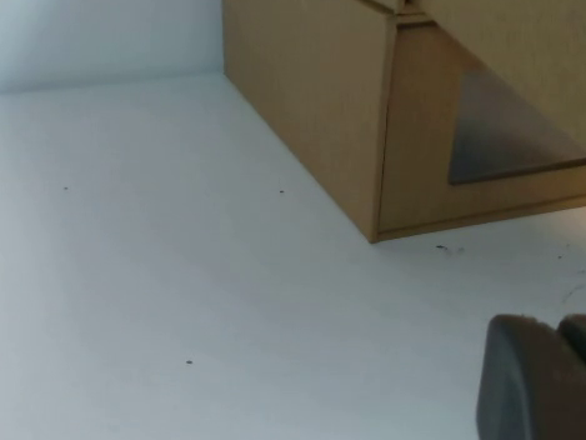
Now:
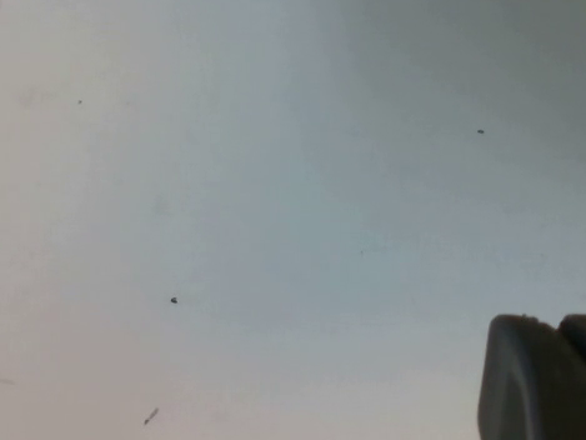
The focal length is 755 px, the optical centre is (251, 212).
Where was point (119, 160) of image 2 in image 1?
out of view
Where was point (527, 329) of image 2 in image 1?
on the gripper
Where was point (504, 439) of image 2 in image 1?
on the gripper
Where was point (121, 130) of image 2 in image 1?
out of view
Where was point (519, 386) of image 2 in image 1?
on the gripper
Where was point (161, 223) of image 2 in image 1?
out of view
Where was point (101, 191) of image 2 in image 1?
out of view
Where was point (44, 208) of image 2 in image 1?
out of view
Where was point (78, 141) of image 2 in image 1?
out of view
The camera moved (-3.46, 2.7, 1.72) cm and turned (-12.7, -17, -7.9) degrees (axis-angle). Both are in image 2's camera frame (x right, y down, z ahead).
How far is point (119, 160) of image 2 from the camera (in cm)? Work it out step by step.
Match in image 1: out of view, so can't triangulate
Depth by eye ≈ 28.5 cm
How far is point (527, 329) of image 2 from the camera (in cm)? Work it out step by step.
Match in image 1: it moves with the camera, so can't triangulate
Depth by eye ≈ 10.8 cm
